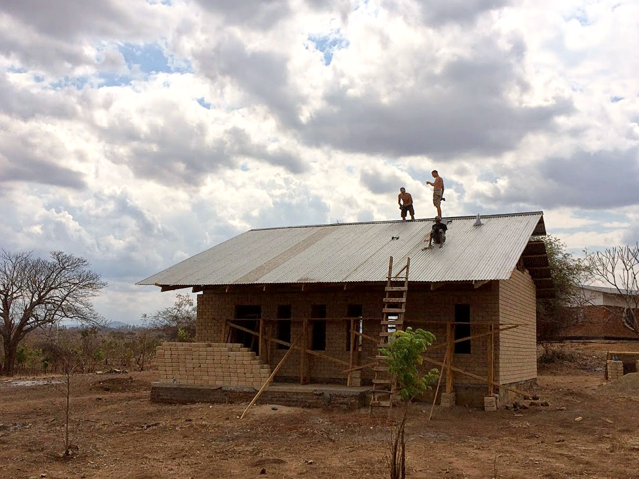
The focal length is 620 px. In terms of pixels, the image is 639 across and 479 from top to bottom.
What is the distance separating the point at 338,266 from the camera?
17339 mm

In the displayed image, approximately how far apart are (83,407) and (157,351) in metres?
2.43

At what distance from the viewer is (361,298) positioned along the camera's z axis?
56.1 feet

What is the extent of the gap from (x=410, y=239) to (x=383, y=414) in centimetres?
668

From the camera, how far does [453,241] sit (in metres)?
18.1

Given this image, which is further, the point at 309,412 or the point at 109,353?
the point at 109,353

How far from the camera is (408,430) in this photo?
12.7 m

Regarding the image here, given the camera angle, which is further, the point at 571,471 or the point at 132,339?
the point at 132,339

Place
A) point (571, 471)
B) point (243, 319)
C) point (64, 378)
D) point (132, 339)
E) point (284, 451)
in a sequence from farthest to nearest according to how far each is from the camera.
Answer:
point (132, 339) > point (64, 378) > point (243, 319) > point (284, 451) > point (571, 471)

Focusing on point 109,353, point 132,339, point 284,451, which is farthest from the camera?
point 132,339

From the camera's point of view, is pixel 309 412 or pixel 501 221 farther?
pixel 501 221

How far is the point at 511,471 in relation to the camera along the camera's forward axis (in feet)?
30.2

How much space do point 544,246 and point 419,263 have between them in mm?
5370

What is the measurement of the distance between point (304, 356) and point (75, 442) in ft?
22.1

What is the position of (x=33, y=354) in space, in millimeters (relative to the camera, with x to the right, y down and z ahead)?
(-14831, 5965, 32406)

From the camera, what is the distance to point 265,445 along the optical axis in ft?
38.2

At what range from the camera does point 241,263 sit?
1990cm

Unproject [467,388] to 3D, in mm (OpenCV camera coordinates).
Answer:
(3747, 3761, 15641)

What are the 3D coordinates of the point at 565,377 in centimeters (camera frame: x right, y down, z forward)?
(1000, 563, 2516)

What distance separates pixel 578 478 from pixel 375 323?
27.9 ft

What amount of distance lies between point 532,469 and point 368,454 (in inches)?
105

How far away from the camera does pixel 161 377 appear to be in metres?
17.5

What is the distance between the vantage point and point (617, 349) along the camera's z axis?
3315 cm
